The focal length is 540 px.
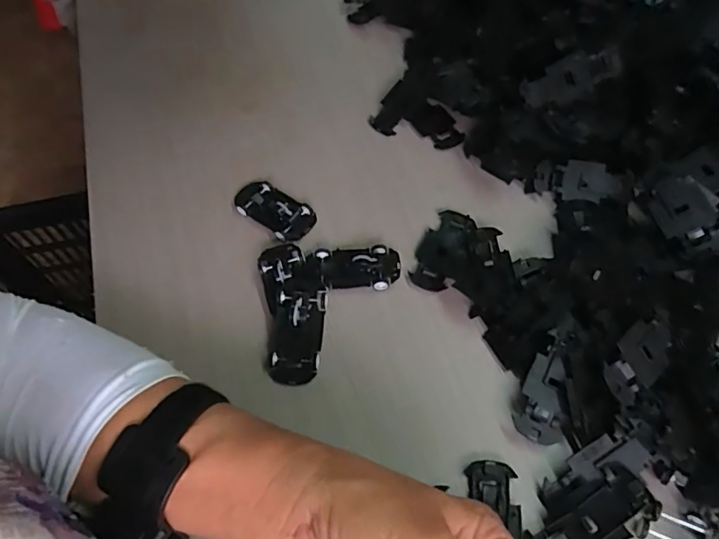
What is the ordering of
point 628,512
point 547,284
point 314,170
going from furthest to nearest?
point 314,170
point 547,284
point 628,512

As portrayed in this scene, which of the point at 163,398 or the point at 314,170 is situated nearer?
the point at 163,398

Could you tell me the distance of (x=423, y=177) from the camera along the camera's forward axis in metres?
0.396

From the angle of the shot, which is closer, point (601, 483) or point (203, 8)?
point (601, 483)

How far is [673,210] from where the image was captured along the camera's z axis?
1.065 ft

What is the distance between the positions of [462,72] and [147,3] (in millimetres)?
324

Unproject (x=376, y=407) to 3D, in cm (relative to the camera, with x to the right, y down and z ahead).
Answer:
(1.0, 8.0, 31.2)

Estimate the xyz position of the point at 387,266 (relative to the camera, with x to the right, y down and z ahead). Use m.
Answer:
(0.018, -0.002, 0.349)

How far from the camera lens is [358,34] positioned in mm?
491

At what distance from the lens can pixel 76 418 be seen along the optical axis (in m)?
0.251

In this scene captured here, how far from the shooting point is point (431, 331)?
33.5 centimetres

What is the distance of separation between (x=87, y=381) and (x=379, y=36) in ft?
1.250

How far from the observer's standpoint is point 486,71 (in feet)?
1.369

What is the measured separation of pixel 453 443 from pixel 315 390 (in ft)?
0.277

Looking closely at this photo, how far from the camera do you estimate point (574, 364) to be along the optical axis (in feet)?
0.962

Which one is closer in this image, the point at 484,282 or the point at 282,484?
the point at 282,484

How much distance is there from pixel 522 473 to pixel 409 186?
20.6 cm

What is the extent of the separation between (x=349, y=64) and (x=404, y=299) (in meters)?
0.235

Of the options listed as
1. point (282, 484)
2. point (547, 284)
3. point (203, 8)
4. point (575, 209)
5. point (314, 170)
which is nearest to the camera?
point (282, 484)

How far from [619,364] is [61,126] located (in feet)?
4.845

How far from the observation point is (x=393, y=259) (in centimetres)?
35.4

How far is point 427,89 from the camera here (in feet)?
1.407

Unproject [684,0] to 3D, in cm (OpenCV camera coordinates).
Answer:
(21.6, -17.8, 35.7)
